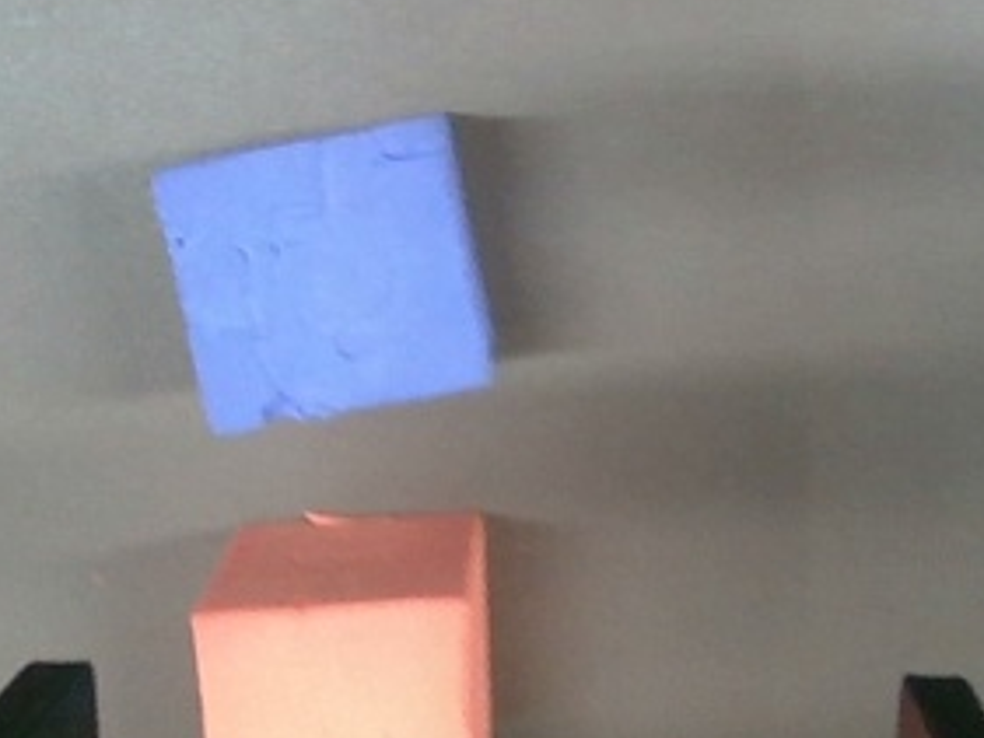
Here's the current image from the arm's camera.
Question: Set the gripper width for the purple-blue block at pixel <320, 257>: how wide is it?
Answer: 0.062 m

